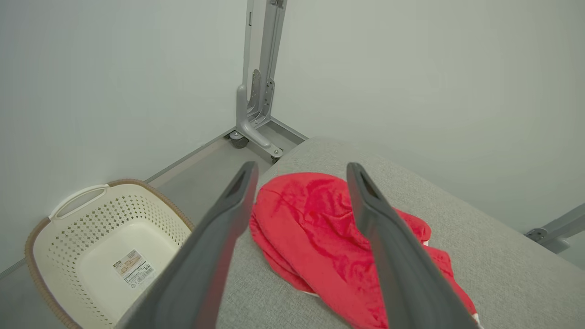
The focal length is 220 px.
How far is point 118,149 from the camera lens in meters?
0.487

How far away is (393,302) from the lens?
6.1 cm

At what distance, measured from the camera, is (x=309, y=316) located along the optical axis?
0.231 metres

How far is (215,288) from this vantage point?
6.3 cm

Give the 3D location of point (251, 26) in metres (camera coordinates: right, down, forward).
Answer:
(-0.119, -0.382, 0.647)

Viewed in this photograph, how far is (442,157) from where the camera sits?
2.138ft

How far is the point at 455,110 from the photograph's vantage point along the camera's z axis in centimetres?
57.5

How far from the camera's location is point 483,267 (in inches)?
11.92

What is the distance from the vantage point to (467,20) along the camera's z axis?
1.546 feet

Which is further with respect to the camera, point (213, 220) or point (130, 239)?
point (130, 239)

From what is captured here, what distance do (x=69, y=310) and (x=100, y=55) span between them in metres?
0.452

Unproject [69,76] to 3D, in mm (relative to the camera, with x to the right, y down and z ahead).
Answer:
(-367, -133, 349)

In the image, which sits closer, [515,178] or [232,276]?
[232,276]

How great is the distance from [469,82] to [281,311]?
2.071 feet

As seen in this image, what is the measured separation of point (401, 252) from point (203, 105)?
26.47 inches

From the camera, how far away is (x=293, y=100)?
84.9cm

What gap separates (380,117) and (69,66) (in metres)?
0.725

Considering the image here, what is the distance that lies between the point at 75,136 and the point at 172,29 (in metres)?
0.279

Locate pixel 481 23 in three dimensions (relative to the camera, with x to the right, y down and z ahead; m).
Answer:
(0.406, -0.288, 0.462)

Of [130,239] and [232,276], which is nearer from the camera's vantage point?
[232,276]

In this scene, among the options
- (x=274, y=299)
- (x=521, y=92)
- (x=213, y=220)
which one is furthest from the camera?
(x=521, y=92)

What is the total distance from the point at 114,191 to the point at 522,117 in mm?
973

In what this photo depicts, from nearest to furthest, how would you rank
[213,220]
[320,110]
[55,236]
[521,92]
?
[213,220] < [55,236] < [521,92] < [320,110]
